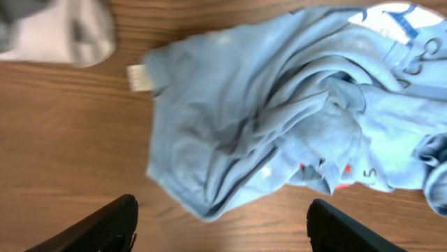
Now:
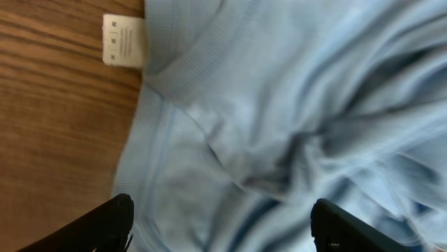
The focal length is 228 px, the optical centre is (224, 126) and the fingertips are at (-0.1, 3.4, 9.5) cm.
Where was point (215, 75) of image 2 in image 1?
[190, 90]
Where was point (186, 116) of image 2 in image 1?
[180, 114]
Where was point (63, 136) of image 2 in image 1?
[121, 130]
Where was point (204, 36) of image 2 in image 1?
[178, 71]
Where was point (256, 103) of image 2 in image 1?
[217, 102]
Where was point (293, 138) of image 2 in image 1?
[242, 121]
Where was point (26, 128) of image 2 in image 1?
[104, 128]
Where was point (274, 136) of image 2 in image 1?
[230, 121]
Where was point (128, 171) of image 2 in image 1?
[156, 145]
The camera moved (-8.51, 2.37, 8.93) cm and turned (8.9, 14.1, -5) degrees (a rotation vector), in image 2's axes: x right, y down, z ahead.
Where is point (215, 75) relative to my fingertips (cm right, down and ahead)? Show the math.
Same point in image 1: (190, 90)
Lens distortion: small
Without the rotation = (190, 90) rotated by (-8.9, -14.1, 5) degrees = (132, 119)
Disparity in x = 132 − 215 = -83 px
Pixels from centre = 132 − 224 = -92 px
Depth = (focal length × move right − pixels from centre × move ahead) / disparity = (228 × (-8.51) − (-92) × 8.93) / (-83) = (-1940.28 − (-821.56)) / (-83) = -1118.72 / (-83) = 13.5 cm
Right of the camera = (x − centre x) × depth / focal length = (215 − 224) × 13.5 / 228 = -0.5 cm
Down from the camera = (y − centre y) × depth / focal length = (75 − 126) × 13.5 / 228 = -3.0 cm
From the fingertips = (right, down, depth) − fingertips = (-0.5, -3.0, 13.5) − (-0.1, 3.4, 9.5) = (-0.4, -6.4, 4.0) cm
Would closing now pinch that exact spot? no
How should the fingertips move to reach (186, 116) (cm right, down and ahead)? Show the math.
Same point in image 1: (180, 114)
Lens distortion: small
Without the rotation = (180, 114) rotated by (-8.9, -14.1, 5) degrees = (117, 143)
Disparity in x = 117 − 186 = -69 px
Pixels from centre = 117 − 224 = -107 px
Depth = (focal length × move right − pixels from centre × move ahead) / disparity = (228 × (-8.51) − (-107) × 8.93) / (-69) = (-1940.28 − (-955.51)) / (-69) = -984.77 / (-69) = 14.3 cm
Right of the camera = (x − centre x) × depth / focal length = (186 − 224) × 14.3 / 228 = -2.4 cm
Down from the camera = (y − centre y) × depth / focal length = (116 − 126) × 14.3 / 228 = -0.6 cm
From the fingertips = (right, down, depth) − fingertips = (-2.4, -0.6, 14.3) − (-0.1, 3.4, 9.5) = (-2.3, -4.0, 4.8) cm
Would closing now pinch that exact spot? no
